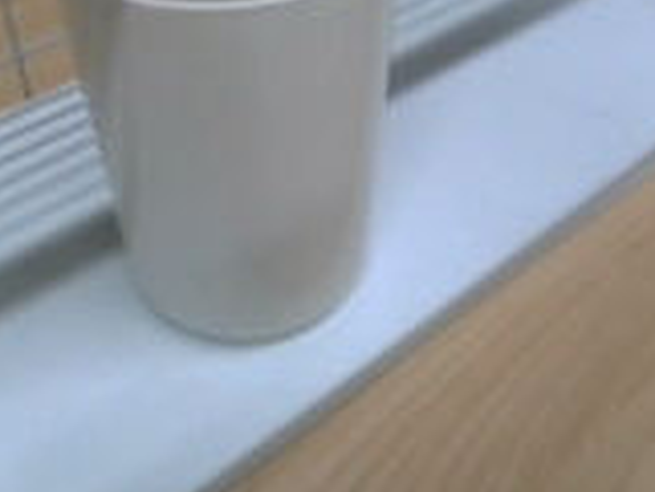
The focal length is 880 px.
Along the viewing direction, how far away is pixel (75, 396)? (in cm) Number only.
21.6
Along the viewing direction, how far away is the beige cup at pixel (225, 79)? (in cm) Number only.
16.2
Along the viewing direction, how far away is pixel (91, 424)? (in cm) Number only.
21.1
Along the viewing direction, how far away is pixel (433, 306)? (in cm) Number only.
23.5
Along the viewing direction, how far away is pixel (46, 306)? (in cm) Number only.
23.4
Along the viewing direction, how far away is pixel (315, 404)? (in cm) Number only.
21.6
